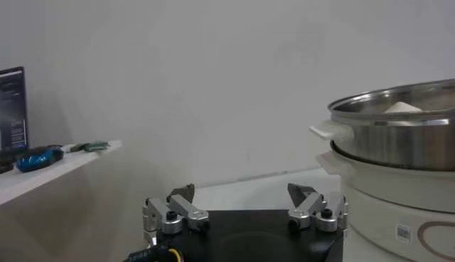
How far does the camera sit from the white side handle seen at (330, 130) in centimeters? 36.5 centimeters
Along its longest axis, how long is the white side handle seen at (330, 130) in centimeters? 7.1 centimeters
